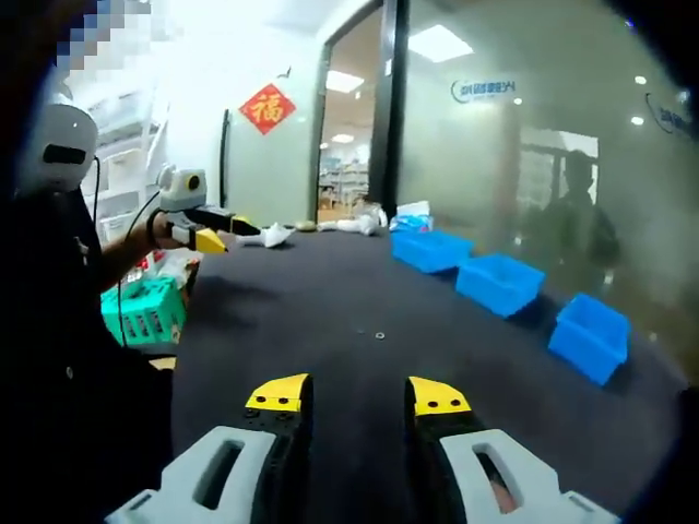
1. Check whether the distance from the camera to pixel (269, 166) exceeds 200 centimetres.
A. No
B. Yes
A
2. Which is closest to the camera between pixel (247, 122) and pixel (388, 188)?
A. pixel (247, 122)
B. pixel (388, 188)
B
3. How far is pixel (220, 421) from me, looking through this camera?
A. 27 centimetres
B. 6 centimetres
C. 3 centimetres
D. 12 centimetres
D
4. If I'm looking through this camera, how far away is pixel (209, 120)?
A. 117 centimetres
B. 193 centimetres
A
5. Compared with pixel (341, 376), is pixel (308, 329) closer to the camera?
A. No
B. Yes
A
